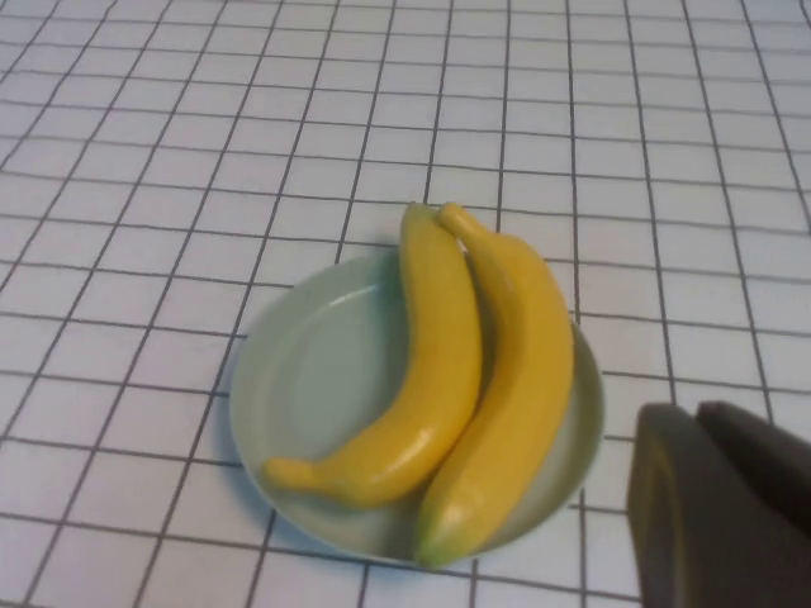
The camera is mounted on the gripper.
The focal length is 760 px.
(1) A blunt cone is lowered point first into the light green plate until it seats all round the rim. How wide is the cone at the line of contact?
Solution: approximately 17.6 centimeters
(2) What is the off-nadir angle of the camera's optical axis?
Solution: approximately 40°
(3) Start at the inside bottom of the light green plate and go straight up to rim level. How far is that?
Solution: approximately 1.4 centimeters
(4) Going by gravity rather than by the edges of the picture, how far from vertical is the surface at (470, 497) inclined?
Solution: approximately 78°
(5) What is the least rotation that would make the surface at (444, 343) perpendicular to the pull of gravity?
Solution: approximately 3°
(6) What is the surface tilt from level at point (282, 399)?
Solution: approximately 1°
